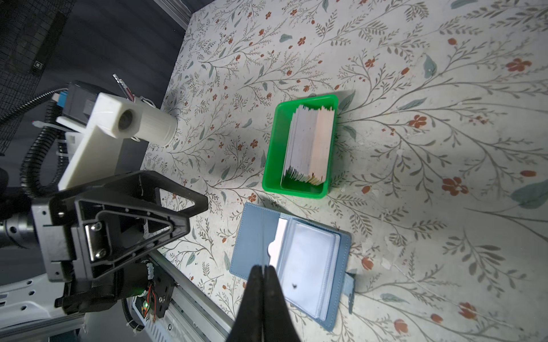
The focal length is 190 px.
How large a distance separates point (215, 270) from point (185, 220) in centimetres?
22.7

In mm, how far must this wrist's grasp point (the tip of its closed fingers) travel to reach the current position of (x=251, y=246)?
208

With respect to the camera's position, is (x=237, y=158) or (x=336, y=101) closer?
(x=336, y=101)

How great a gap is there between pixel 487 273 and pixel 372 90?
0.215 metres

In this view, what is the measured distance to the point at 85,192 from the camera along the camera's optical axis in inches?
5.76

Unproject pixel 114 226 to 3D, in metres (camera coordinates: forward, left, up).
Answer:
(0.158, 0.123, -0.046)

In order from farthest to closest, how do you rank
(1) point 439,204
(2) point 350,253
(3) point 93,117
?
(2) point 350,253, (1) point 439,204, (3) point 93,117

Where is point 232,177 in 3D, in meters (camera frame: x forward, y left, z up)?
(0.379, 0.064, -0.018)

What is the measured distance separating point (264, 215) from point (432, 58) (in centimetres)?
28.9

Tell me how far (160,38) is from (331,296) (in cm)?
86.9

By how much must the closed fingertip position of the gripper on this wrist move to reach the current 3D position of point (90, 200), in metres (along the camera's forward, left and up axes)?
(0.048, 0.128, 0.027)

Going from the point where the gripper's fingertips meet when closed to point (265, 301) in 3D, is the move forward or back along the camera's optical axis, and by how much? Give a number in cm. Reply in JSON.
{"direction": "back", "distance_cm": 2.4}

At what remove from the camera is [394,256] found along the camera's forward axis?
0.208 metres

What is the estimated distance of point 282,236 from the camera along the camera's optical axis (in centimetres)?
27.7

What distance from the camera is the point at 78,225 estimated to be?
145 mm

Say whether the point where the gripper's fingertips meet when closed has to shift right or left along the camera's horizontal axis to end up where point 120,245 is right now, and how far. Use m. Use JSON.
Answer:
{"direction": "left", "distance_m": 0.122}

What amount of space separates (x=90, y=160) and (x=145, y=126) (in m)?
0.374

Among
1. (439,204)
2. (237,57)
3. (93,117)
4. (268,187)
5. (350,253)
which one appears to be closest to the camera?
(93,117)

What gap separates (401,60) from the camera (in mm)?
252

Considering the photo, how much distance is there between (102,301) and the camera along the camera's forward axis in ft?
1.113

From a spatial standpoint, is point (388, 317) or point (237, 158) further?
point (237, 158)

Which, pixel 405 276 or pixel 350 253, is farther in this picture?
pixel 350 253

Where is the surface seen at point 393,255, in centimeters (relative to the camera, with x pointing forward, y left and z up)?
(20.8, -14.0, -9.0)

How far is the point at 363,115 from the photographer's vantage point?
262 mm

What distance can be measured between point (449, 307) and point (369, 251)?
0.073 m

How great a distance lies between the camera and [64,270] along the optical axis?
0.146m

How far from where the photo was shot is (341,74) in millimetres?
297
